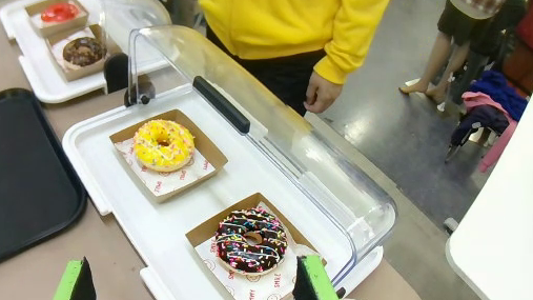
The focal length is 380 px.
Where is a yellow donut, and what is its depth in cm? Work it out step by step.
Position in the image: (162, 143)
Edges: (135, 145), (193, 145)
Apparent size = 193 - 135 = 58 px
Real size ≈ 8.9 cm
Depth = focal length * real size / apparent size = 380 * 8.9 / 58 = 58.3 cm
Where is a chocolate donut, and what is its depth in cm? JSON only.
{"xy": [83, 53], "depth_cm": 73.2}
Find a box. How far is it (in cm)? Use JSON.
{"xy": [162, 185], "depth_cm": 55.3}
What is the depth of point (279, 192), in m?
0.572
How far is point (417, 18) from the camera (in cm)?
302.2
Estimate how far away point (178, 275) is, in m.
0.465
